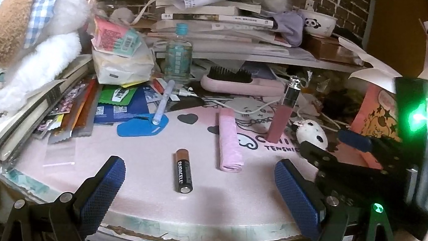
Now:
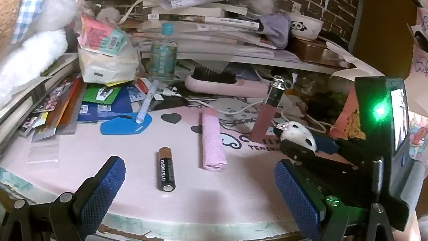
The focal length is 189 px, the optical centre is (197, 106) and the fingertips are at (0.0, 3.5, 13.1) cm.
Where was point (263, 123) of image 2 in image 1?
[280, 123]
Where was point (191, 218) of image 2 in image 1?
[207, 220]
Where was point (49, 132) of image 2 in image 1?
[65, 135]
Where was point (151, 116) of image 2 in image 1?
[168, 117]
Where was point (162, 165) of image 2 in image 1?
[180, 167]
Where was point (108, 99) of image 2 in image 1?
[124, 100]
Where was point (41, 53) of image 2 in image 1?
[55, 57]
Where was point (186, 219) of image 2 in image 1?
[202, 221]
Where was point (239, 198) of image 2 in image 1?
[254, 200]
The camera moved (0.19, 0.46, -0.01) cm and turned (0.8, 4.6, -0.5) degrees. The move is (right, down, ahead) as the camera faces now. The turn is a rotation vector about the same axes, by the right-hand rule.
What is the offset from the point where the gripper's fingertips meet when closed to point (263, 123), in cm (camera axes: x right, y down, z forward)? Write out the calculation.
Same point in image 1: (280, 123)
Lens distortion: small
With the camera's turn undone = (280, 123) rotated by (-0.8, -4.6, 0.5) degrees = (262, 126)
Shift in y = 126 − 123 = 3 px, too small to triangulate
Depth by eye ≈ 23.7 cm
Right of the camera ≈ 8.7 cm
Down from the camera ≈ 2.3 cm
Offset = (right, down, depth) − fingertips = (8.7, 2.3, 23.7) − (0.0, 3.5, 13.1) = (8.7, -1.2, 10.6) cm
Would the fingertips close on that exact spot? no
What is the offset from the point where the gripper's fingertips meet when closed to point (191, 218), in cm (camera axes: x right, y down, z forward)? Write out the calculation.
Same point in image 1: (207, 220)
Lens distortion: too large to triangulate
Depth by eye ≈ 14.2 cm
Right of the camera ≈ -0.5 cm
Down from the camera ≈ 9.7 cm
Offset = (right, down, depth) − fingertips = (-0.5, 9.7, 14.2) − (0.0, 3.5, 13.1) = (-0.5, 6.2, 1.1) cm
Would the fingertips close on that exact spot? no
